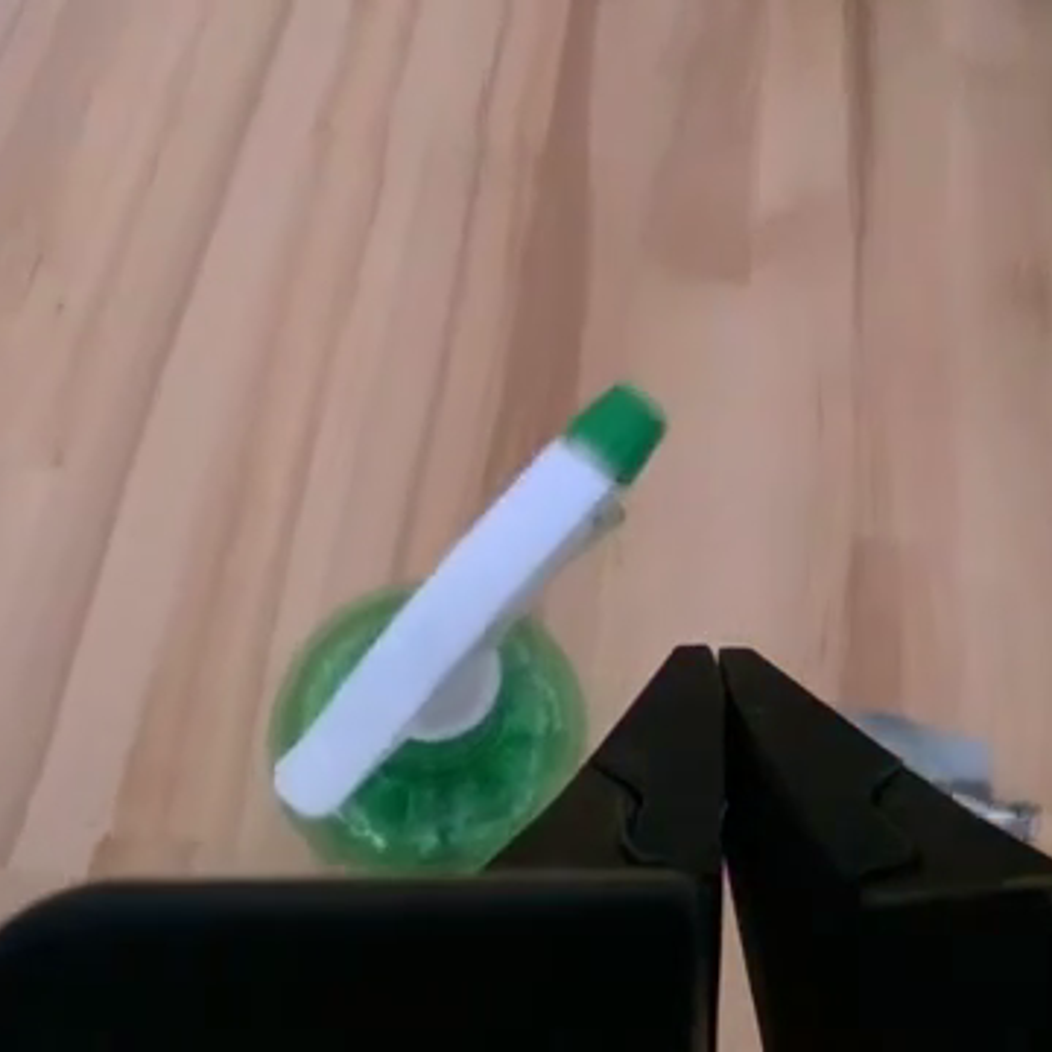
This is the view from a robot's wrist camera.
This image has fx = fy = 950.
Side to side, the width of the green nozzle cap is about 1.4 cm.
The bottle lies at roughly 16.6 cm from the camera.
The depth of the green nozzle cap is 16.9 cm.
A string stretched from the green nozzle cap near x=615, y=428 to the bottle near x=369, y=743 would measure 7.0 cm.
